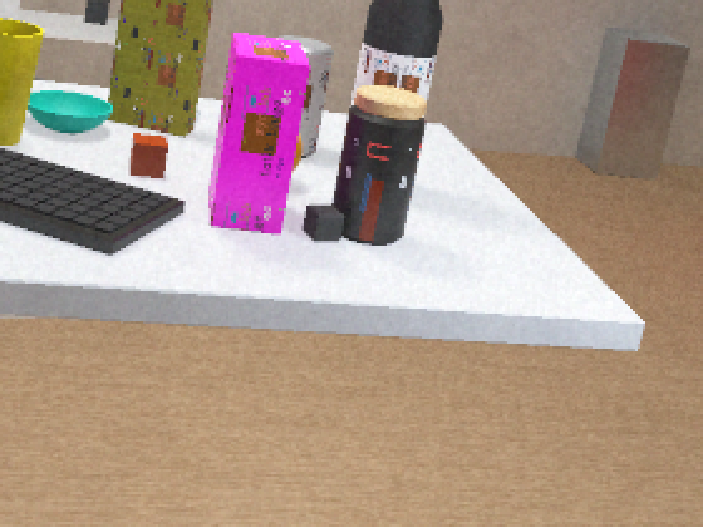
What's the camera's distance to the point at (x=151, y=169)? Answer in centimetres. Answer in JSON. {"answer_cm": 118.8}
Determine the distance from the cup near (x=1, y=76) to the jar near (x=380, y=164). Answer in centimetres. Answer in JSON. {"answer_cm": 37.7}
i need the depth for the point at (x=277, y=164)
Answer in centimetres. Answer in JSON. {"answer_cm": 108.2}
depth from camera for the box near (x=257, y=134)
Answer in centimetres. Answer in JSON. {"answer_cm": 106.9}
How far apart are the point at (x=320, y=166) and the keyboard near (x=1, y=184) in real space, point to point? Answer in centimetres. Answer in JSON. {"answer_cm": 37.8}
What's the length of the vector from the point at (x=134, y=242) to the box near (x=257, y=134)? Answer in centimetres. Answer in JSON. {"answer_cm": 14.2}
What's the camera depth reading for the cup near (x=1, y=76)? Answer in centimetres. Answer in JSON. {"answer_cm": 116.3}
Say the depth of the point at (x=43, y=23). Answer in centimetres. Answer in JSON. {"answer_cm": 237.3}
